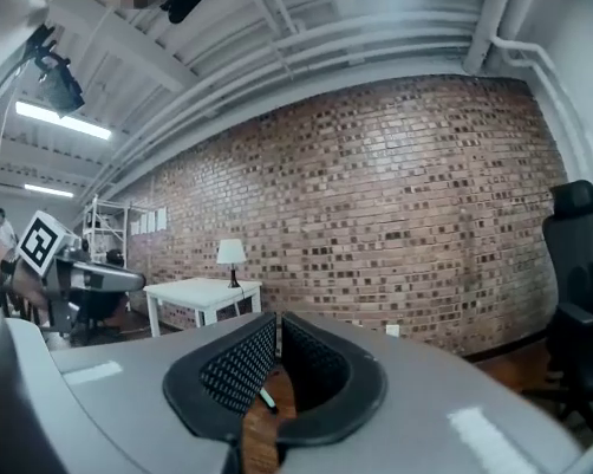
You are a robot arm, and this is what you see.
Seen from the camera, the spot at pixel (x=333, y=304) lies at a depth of 4.2 ft.
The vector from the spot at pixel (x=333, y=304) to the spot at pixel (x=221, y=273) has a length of 3.5 ft.
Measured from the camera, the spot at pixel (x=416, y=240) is 3.7 ft away.
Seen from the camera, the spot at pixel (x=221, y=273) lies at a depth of 5.3 ft.
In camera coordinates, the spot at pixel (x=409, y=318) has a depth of 3.6 ft.
